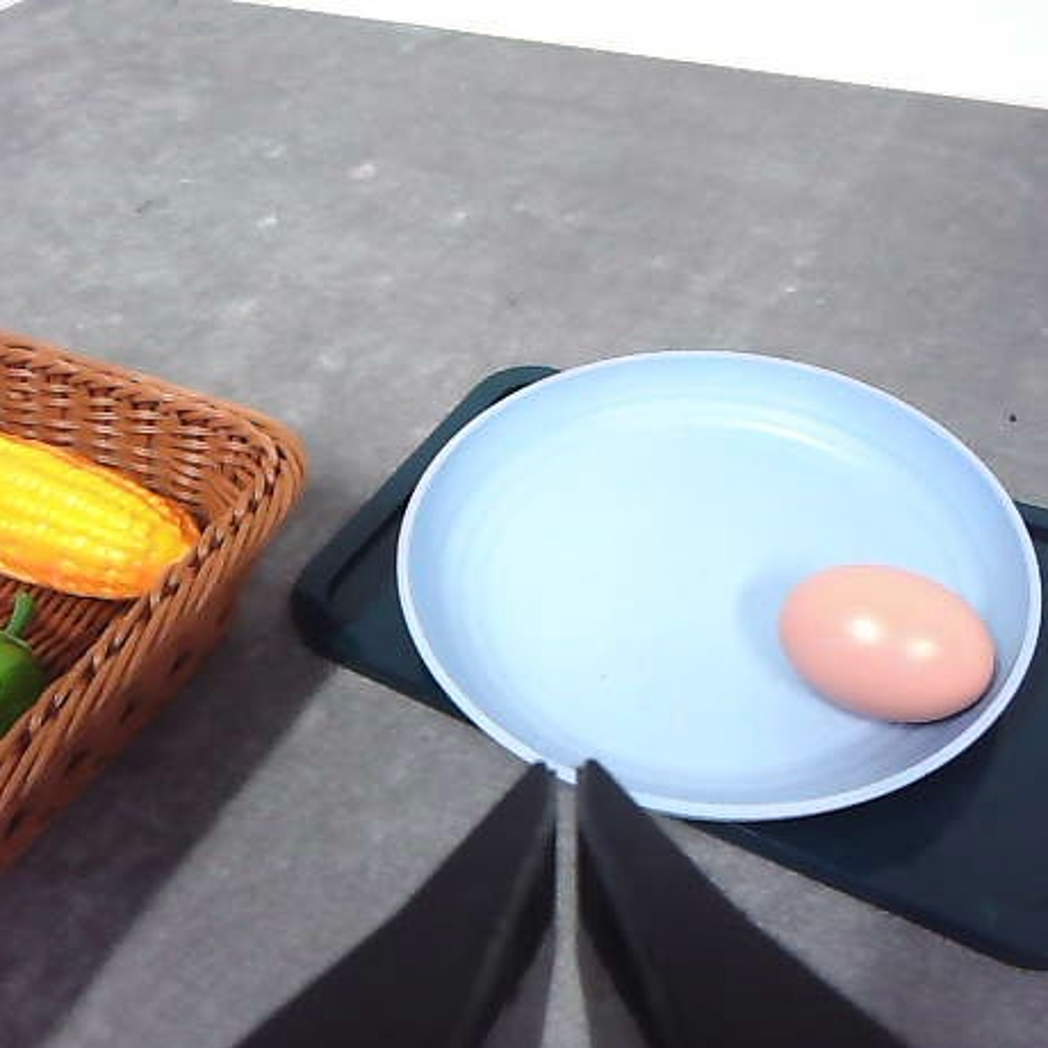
1. How far should the jaws open to grab the pinkish-brown egg @ column 885, row 641? (in centimeters) Digits only.
5.7
2. Camera distance of the corn cob @ column 21, row 500? (in centimeters) Digits only.
32.5
3. Work out which of the light-blue plate @ column 611, row 550 and the pinkish-brown egg @ column 885, row 641 is closer to the camera.
pinkish-brown egg
